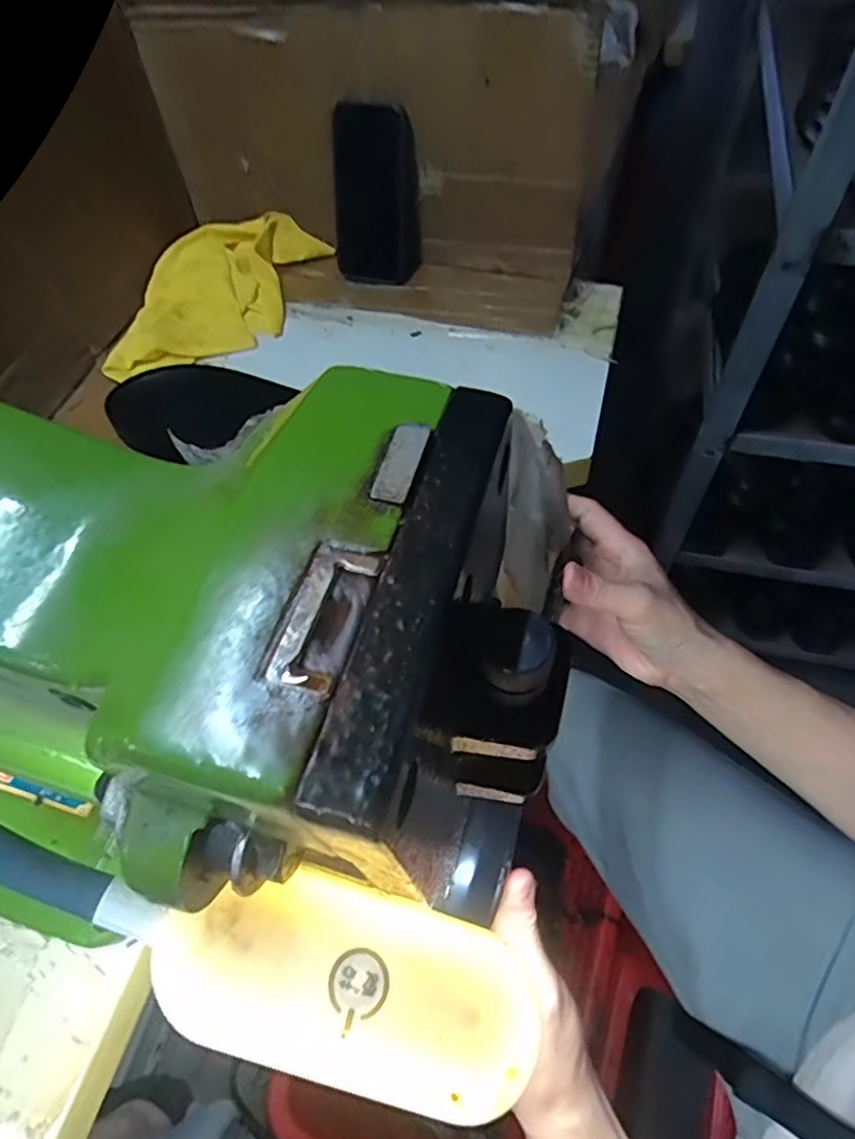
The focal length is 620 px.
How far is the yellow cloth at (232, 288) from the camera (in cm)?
71.4
